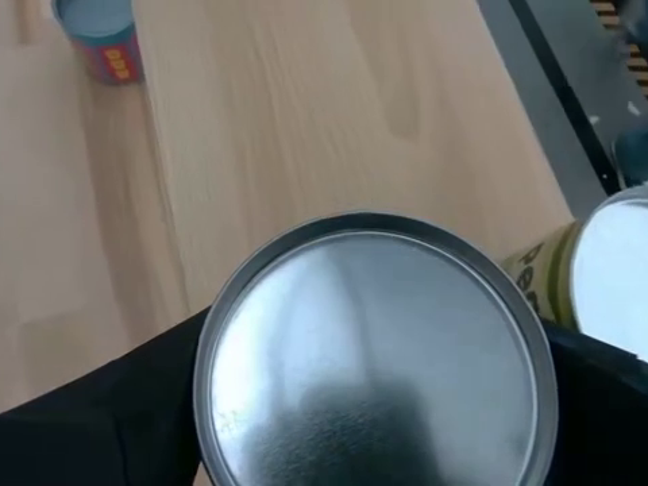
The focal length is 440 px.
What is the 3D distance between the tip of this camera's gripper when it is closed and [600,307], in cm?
5.9

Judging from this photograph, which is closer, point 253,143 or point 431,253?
point 431,253

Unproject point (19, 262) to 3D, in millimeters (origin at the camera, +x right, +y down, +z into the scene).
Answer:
(-230, 15, 331)

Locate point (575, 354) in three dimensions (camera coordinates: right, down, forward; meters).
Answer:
(0.045, 0.020, 0.078)

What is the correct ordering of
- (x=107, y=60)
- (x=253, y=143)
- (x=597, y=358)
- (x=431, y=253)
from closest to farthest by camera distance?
(x=597, y=358)
(x=431, y=253)
(x=253, y=143)
(x=107, y=60)

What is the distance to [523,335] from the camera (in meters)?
0.091

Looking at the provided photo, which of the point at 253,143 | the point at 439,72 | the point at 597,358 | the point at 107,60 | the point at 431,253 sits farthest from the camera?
the point at 107,60

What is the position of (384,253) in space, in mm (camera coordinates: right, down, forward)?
(13, 2, 95)

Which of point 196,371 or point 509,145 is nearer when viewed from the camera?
point 196,371

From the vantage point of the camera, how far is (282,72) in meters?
0.235

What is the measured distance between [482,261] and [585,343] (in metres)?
0.024

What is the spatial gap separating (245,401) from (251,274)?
2.5 centimetres

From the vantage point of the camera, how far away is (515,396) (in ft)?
0.277

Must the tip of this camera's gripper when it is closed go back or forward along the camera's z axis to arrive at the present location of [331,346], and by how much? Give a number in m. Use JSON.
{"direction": "back", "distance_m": 0.022}

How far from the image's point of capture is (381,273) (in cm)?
9.3

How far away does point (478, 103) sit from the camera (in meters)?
0.245

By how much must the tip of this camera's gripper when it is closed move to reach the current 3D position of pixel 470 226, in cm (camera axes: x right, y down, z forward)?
(6.3, -2.8, 11.2)

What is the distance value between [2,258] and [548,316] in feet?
1.215

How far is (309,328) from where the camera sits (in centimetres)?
8.9

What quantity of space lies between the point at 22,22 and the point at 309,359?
0.464 metres

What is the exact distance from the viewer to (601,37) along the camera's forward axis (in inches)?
65.13

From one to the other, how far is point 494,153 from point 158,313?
0.848ft

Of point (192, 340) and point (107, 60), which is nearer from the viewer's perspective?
point (192, 340)

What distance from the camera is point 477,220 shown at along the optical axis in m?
0.223

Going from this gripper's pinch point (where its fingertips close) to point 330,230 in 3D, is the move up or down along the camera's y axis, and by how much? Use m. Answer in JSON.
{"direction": "up", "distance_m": 0.022}

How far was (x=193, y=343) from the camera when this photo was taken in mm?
84
